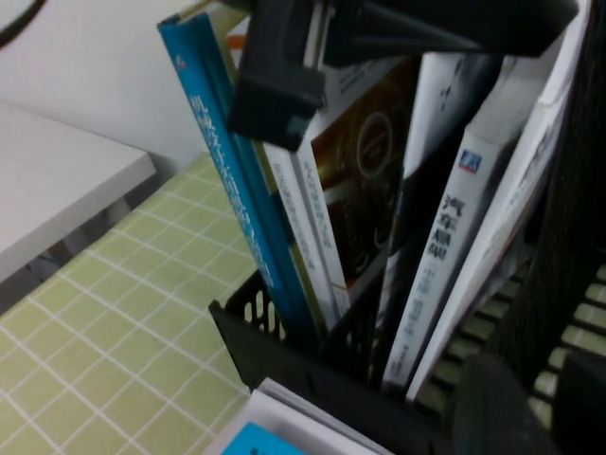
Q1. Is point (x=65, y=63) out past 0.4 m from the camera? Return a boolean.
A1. true

